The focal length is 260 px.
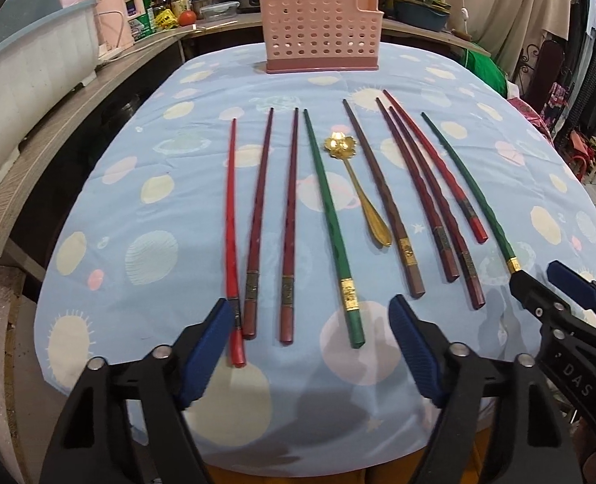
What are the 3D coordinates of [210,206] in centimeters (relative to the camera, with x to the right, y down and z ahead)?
(-6.7, -2.6, 18.6)

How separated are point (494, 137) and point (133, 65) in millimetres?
583

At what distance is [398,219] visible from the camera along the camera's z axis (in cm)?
16.6

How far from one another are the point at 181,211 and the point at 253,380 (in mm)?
135

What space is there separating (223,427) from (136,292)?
104 millimetres

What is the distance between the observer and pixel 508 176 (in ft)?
0.633

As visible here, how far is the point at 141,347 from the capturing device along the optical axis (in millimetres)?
128

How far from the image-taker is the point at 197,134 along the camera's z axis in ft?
0.797

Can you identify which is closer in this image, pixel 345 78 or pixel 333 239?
pixel 333 239

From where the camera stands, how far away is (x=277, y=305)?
14.4 centimetres

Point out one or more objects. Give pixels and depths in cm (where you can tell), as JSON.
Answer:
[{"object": "wooden counter", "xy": [59, 127]}, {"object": "pink perforated utensil holder", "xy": [320, 30], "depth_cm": 27.5}, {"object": "gold spoon", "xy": [359, 187], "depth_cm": 18.9}, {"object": "white bin", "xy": [21, 85]}, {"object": "blue tablecloth", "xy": [183, 193], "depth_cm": 19.5}]

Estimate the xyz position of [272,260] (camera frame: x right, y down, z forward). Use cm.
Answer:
(-1.6, 1.2, 16.0)

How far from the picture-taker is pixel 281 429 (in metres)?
0.105

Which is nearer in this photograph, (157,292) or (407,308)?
(407,308)

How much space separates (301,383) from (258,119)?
246mm

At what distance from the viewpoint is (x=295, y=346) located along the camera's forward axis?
0.428ft

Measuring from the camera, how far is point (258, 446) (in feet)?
0.327

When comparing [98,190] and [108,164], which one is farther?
[108,164]
